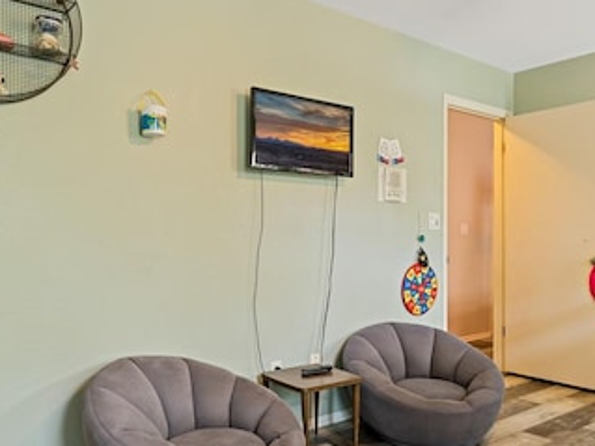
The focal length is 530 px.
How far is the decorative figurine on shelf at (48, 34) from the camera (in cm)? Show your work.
Opposite edges: (48, 14), (48, 54)
Real size: about 18.3 cm
Apparent size = 54 - 14 = 40 px
Distance = focal length * real size / apparent size = 530 * 18.3 / 40 = 242.5 cm
